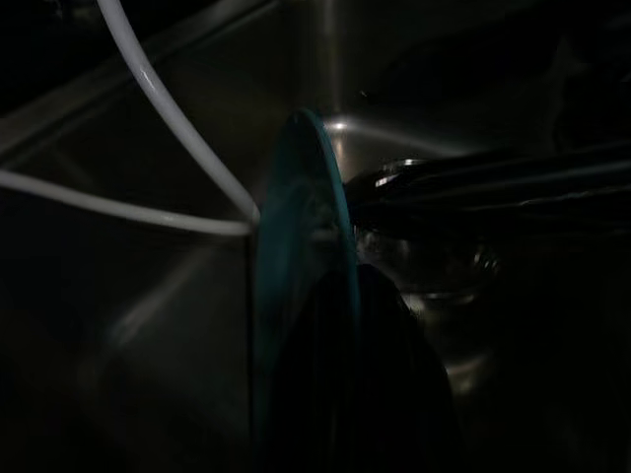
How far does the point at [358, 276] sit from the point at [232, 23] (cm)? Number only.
31.1
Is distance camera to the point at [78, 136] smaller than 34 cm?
Yep
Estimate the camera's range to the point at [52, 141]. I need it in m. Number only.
0.244
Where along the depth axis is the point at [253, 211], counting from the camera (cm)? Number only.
22.7
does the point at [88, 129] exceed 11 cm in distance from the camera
Yep
